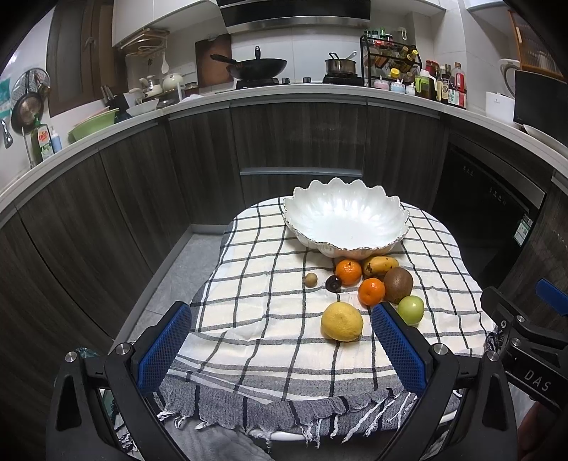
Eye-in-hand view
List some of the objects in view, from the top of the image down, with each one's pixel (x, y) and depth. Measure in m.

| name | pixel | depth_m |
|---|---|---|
| small cooking pot | [334, 66] | 0.822 |
| black wok | [258, 68] | 0.844 |
| small cooking pot | [151, 85] | 1.077 |
| white scalloped bowl | [336, 218] | 0.547 |
| yellow mango | [374, 266] | 0.366 |
| brown kiwi | [398, 282] | 0.321 |
| dark purple fruit | [333, 284] | 0.366 |
| green apple | [410, 308] | 0.282 |
| yellow lemon | [340, 321] | 0.274 |

